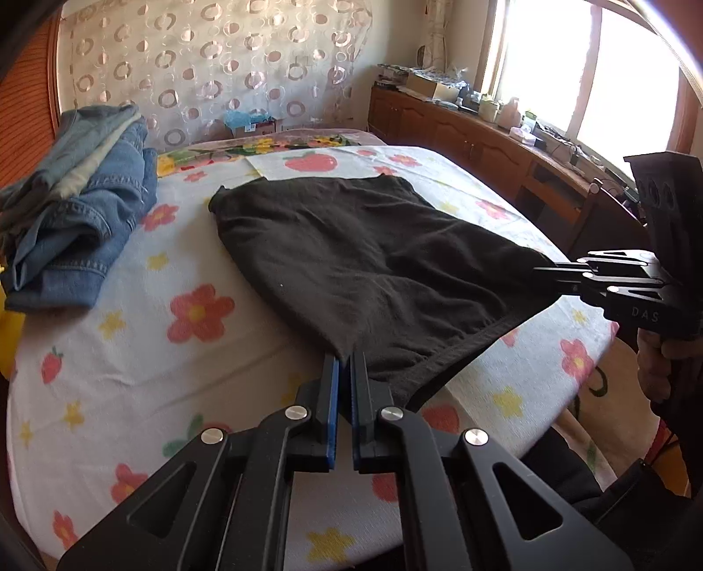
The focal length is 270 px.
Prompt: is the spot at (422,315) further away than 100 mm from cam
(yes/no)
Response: yes

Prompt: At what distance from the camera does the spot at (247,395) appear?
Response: Approximately 139 mm.

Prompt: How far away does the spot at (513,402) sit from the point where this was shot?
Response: Maybe 148 mm.

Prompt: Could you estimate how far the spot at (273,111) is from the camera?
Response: Somewhere near 1593 mm.

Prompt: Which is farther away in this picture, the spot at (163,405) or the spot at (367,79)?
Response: The spot at (367,79) lies farther out.

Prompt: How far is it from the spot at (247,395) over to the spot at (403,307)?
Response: About 108 mm apart.

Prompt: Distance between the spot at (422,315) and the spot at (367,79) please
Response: That's roughly 2283 mm.

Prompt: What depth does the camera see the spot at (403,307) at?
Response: Roughly 169 mm from the viewpoint.

